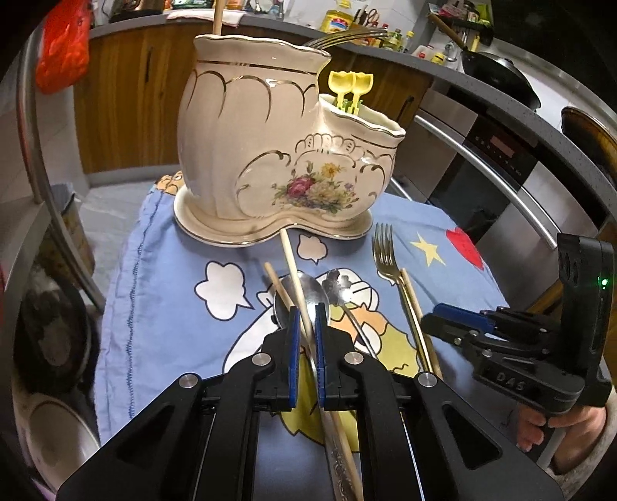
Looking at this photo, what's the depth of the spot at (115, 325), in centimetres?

10.7 cm

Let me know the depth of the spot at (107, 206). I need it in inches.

29.2 in

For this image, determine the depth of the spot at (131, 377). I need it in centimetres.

9.3 cm

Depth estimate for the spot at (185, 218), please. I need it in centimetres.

15.9 cm

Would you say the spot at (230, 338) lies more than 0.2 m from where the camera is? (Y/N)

N

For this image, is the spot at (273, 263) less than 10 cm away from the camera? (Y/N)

N

